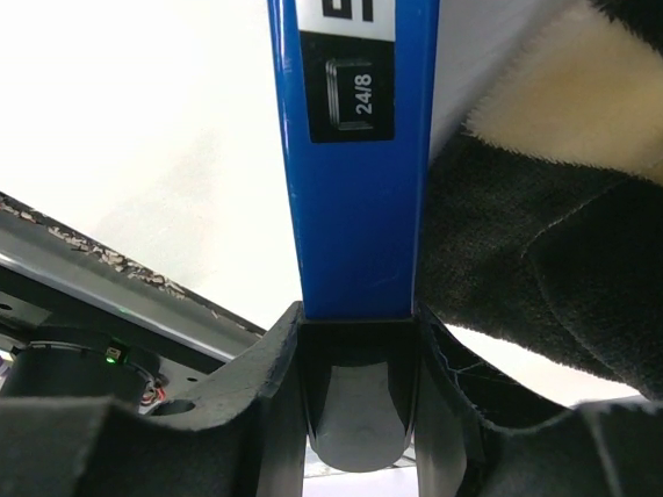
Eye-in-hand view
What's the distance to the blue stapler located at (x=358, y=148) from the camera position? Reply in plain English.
Somewhere near 91 mm.

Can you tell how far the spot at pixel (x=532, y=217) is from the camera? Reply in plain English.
Its depth is about 148 mm.

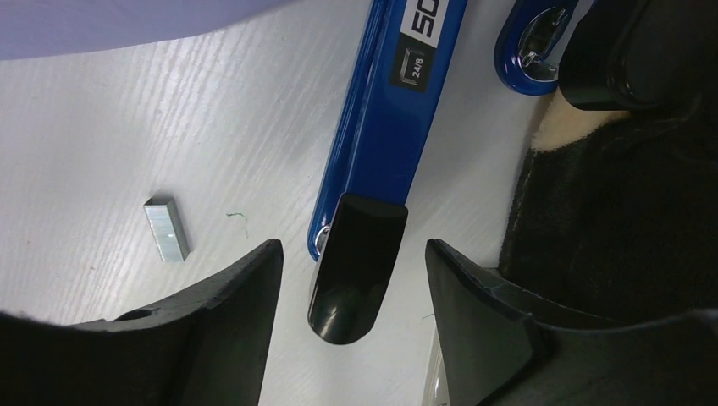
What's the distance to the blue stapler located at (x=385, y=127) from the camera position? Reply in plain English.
Somewhere near 124 mm.

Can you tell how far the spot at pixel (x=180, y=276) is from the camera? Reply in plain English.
Its depth is about 216 mm.

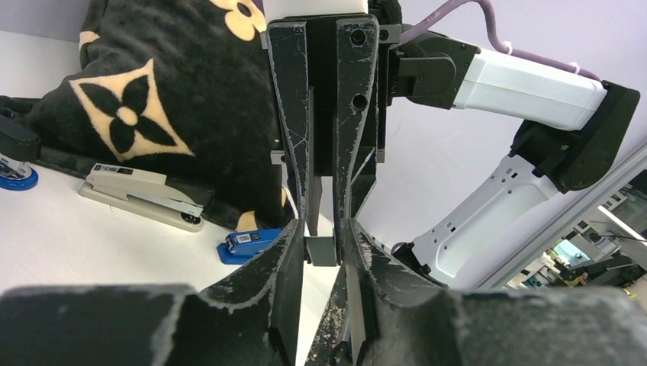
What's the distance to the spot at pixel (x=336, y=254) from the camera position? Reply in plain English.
Somewhere near 160 mm.

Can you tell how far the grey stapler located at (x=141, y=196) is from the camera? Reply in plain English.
Its depth is about 419 mm.

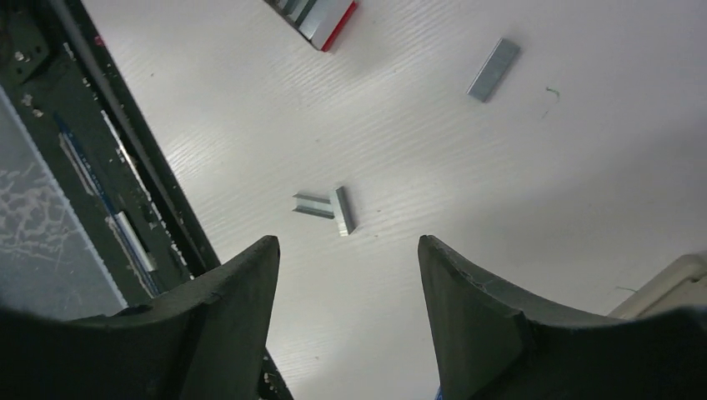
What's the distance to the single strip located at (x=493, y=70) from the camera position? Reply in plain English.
Somewhere near 219 mm.

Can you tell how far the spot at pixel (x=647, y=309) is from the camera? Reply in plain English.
Its depth is about 220 mm.

